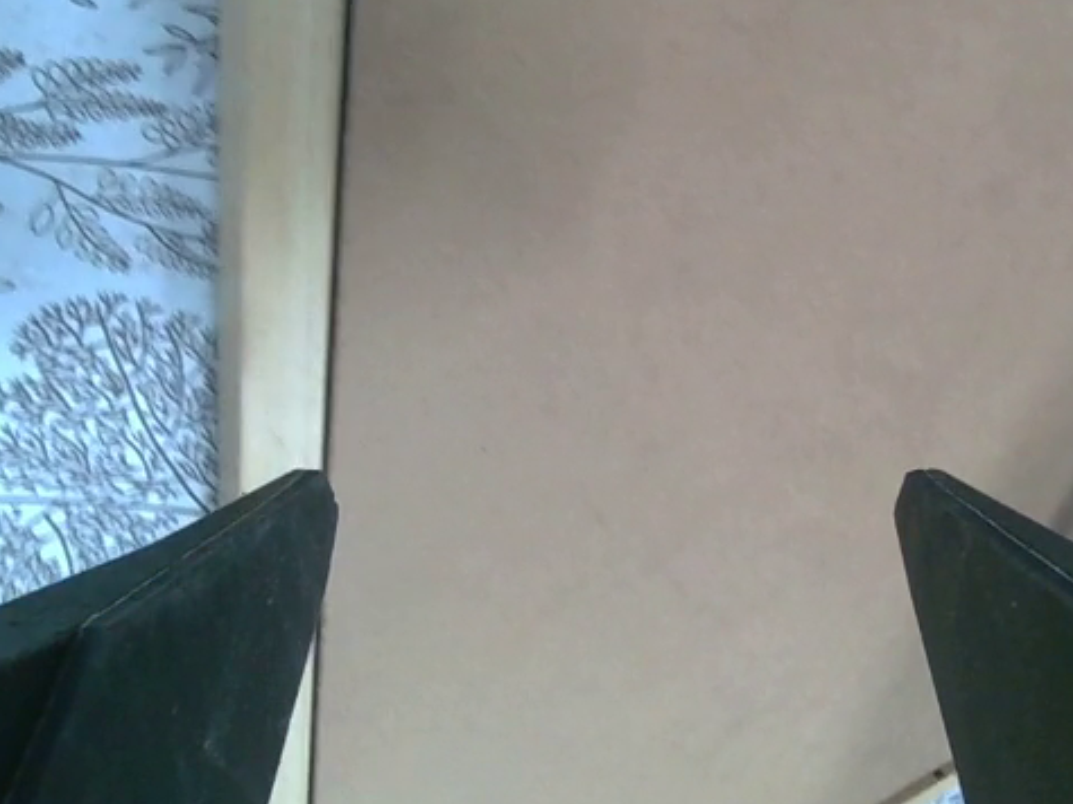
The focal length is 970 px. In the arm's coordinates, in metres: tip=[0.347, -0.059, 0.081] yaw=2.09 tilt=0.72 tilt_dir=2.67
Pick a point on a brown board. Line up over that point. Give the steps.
Brown board: at (832, 77)
Going straight down, the gripper lands at: (428, 322)
Gap right in the picture ~ 0.107 m
Gap up in the picture ~ 0.037 m
Picture right, in the arm's axes = (cos(yaw), sin(yaw)) = (cos(2.09), sin(2.09)) = (-0.496, 0.868)
Picture up, in the arm's axes = (-sin(yaw), cos(yaw)) = (-0.868, -0.496)
Move = gap right * picture right + gap up * picture up = 0.107 * (-0.496, 0.868) + 0.037 * (-0.868, -0.496) = (-0.085, 0.075) m
Target = tip + move = (0.347, -0.059) + (-0.085, 0.075) = (0.262, 0.016) m
Distance to move = sqrt((-0.085)**2 + 0.075**2) = 0.113 m
Lined up to begin with (within 0.02 m)? 0.113 >= 0.02, so no
